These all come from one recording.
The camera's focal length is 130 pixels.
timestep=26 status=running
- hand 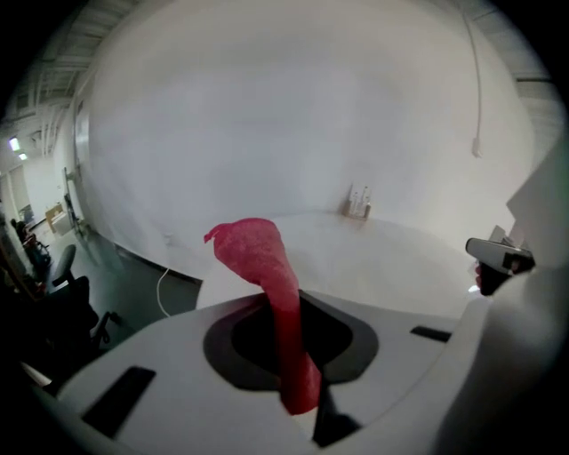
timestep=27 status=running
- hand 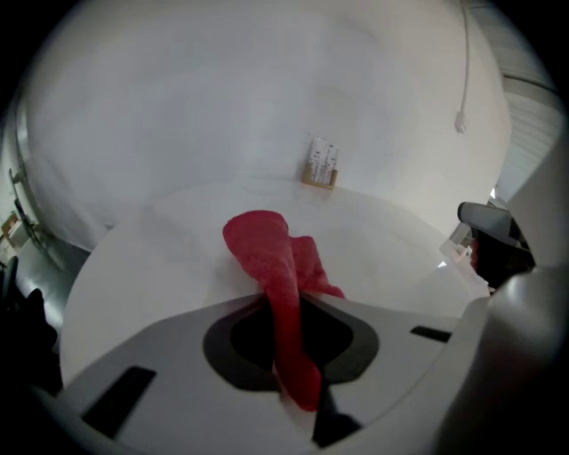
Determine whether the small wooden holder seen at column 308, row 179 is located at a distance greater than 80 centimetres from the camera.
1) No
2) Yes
1) No
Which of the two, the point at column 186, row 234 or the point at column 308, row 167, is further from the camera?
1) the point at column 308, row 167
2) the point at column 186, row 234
1) the point at column 308, row 167
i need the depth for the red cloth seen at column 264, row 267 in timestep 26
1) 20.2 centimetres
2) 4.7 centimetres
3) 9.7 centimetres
3) 9.7 centimetres
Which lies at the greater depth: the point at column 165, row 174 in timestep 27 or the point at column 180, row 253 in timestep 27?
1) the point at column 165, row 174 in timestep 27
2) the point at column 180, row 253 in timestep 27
1) the point at column 165, row 174 in timestep 27
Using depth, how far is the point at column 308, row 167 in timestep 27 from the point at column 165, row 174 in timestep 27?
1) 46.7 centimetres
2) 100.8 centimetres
1) 46.7 centimetres
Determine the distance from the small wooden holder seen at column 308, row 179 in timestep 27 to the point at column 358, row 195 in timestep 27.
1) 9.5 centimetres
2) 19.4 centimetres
2) 19.4 centimetres
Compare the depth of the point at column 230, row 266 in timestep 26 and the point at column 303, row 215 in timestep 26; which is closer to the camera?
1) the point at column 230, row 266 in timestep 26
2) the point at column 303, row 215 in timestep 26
1) the point at column 230, row 266 in timestep 26
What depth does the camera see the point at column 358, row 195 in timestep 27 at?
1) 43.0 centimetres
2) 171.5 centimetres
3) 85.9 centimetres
1) 43.0 centimetres
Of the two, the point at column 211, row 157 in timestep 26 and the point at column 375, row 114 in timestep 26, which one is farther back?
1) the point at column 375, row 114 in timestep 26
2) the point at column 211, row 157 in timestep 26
2) the point at column 211, row 157 in timestep 26
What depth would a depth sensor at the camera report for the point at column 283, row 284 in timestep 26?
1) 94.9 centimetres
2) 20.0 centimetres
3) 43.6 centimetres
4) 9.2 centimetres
4) 9.2 centimetres
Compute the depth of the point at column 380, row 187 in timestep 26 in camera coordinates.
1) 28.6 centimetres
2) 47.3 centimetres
2) 47.3 centimetres
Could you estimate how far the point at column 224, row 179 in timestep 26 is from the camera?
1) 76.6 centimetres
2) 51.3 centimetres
2) 51.3 centimetres
